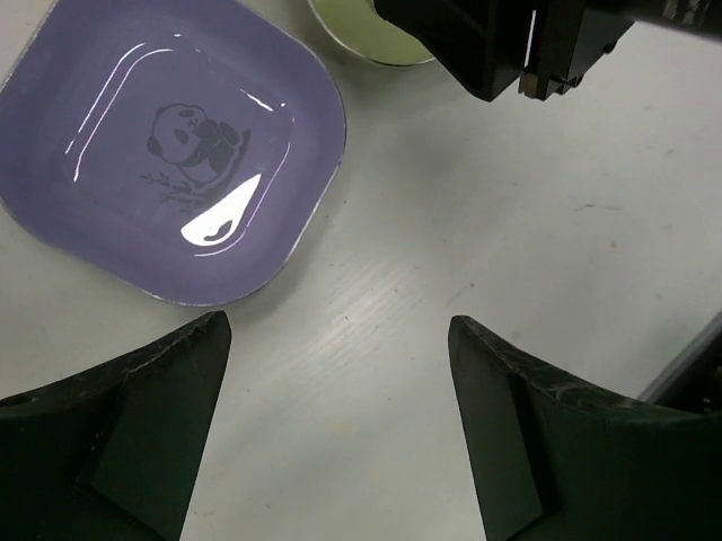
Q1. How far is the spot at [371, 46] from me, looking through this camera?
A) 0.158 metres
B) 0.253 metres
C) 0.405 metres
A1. B

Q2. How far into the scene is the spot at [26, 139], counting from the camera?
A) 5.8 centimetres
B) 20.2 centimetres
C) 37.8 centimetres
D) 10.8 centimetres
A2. B

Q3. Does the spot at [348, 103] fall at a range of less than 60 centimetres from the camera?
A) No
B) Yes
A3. B

